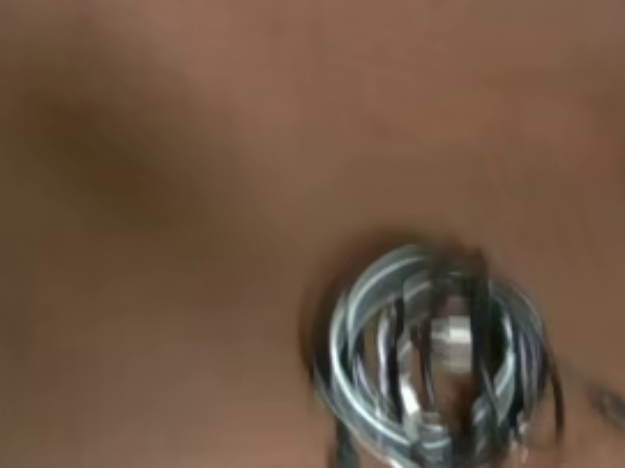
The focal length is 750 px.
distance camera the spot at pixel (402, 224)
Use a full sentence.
The spot at pixel (402, 224) has a depth from the camera of 0.425 m.
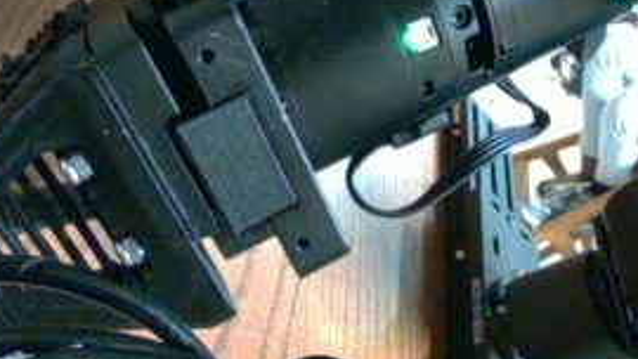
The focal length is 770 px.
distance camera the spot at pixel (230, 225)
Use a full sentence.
The spot at pixel (230, 225) has a depth from the camera of 0.160 m.
